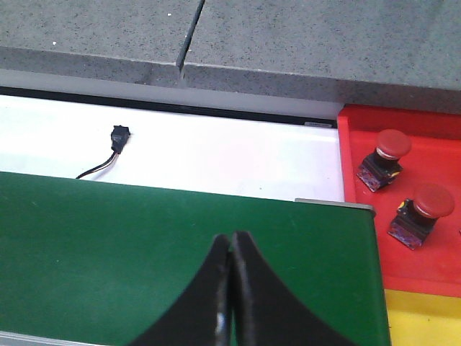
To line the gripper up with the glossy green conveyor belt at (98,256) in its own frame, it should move 12.0cm to the left and 11.7cm down.
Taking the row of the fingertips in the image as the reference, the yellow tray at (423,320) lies below it.
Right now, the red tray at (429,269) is 35.0cm from the gripper tips.
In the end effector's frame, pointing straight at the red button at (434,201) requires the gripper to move down.
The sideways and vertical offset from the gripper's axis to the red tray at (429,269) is 21.1cm to the right and 16.9cm down.
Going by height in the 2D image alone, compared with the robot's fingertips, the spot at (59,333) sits lower.
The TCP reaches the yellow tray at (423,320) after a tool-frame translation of 18.8cm to the right, 19.6cm down and 18.0cm forward.
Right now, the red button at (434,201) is 30.2cm from the gripper tips.
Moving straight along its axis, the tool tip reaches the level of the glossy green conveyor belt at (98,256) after 17.0cm.
